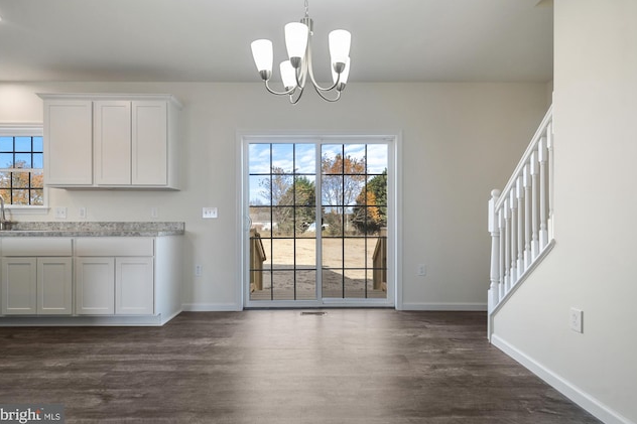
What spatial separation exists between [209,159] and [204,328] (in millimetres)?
1800

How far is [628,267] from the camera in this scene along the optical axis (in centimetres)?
179

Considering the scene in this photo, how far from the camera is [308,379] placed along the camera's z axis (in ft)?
7.84

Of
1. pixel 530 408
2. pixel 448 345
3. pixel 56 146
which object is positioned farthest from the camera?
pixel 56 146

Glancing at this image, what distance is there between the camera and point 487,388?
227 cm

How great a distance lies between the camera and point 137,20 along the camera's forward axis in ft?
9.55

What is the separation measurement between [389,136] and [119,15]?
9.02 feet

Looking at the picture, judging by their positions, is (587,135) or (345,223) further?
(345,223)

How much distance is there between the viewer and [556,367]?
2.28 metres

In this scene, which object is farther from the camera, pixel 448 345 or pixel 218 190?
pixel 218 190

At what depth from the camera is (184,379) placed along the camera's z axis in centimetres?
239

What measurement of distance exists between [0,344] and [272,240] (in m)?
2.52

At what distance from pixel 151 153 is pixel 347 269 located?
2.42 meters

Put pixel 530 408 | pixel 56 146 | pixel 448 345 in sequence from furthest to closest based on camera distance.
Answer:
pixel 56 146
pixel 448 345
pixel 530 408

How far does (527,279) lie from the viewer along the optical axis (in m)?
2.63

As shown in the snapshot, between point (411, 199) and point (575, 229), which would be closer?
point (575, 229)

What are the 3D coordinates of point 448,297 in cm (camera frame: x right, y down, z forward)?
(143, 94, 422)

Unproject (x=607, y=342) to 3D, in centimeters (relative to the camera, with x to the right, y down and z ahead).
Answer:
(144, 65, 191)

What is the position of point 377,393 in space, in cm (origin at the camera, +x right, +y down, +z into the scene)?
(34, 105, 220)

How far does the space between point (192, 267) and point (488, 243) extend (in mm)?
3272

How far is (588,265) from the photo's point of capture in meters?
2.05

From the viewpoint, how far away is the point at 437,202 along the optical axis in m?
4.23

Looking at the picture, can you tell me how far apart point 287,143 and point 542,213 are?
2.68 m
